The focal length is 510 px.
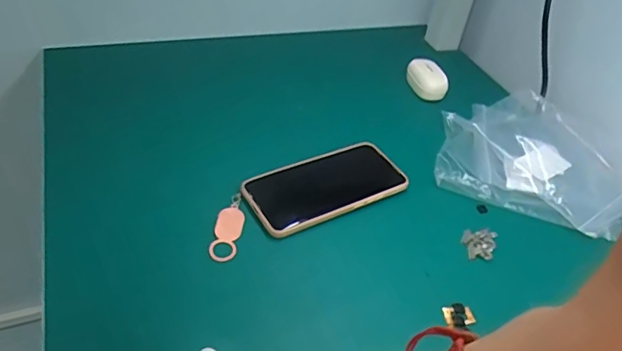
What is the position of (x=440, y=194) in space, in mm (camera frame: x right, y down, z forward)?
(139, 21, 542)

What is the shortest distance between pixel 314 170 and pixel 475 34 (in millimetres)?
463

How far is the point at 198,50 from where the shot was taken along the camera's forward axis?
548 millimetres

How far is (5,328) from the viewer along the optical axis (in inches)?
36.41

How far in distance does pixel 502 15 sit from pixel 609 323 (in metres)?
0.79

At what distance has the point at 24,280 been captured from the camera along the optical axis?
37.09 inches

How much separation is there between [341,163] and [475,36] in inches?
17.13

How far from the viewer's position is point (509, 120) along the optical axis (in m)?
0.60

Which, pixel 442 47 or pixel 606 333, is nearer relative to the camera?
pixel 606 333

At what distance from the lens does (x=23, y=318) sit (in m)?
0.94

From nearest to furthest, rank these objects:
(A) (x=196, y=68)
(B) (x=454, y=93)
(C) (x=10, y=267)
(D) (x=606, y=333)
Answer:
(D) (x=606, y=333) → (A) (x=196, y=68) → (B) (x=454, y=93) → (C) (x=10, y=267)

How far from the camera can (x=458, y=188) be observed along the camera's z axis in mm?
540

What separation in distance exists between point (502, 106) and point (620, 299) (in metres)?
0.52

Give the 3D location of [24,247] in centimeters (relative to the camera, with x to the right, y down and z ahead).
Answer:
(-52.6, 13.3, 93.1)

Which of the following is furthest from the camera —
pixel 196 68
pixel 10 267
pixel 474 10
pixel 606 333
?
pixel 10 267

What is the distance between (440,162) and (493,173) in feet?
0.19

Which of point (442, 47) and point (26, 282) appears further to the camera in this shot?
point (26, 282)

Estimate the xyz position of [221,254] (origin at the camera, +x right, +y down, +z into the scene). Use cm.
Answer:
(-7.8, 6.9, 44.3)

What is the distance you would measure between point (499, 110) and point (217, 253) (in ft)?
1.24

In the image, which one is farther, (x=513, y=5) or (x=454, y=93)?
(x=513, y=5)

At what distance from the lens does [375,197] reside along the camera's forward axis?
50.4cm

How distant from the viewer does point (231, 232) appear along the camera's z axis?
46.3 centimetres

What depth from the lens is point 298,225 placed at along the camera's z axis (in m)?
0.47
